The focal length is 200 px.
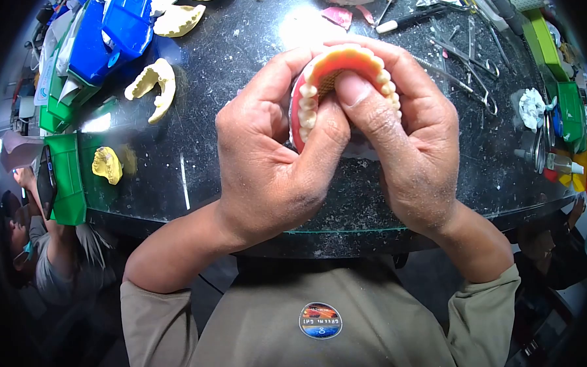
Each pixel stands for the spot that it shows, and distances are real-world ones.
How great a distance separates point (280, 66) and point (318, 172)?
57 mm

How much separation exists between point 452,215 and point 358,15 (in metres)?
0.20

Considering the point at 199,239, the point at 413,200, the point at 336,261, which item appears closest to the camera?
the point at 413,200

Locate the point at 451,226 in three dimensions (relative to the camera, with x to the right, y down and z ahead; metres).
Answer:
(0.114, 0.032, 0.110)

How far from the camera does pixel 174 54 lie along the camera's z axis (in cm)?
16.0

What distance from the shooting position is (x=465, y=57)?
130 millimetres

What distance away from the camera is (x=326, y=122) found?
91 millimetres

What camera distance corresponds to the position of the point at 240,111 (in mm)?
85

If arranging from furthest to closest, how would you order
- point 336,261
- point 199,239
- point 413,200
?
point 336,261 → point 199,239 → point 413,200

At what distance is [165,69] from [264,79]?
0.15m

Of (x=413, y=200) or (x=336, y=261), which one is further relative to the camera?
(x=336, y=261)

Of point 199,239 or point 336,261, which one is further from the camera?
point 336,261

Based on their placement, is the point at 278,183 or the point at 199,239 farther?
the point at 199,239

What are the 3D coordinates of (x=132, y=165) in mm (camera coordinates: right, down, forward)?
(-206, -22, 196)

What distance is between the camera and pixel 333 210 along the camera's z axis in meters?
0.19

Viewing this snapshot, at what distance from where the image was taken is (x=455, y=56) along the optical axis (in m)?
0.14

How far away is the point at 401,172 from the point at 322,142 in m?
0.04

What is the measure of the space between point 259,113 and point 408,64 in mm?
82

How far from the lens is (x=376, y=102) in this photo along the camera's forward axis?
8.3 cm

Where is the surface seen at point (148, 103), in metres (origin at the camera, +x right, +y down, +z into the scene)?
(-0.169, -0.091, 0.175)

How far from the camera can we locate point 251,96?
0.283 ft

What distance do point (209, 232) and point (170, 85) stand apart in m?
0.15

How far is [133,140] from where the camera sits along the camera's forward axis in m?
0.19
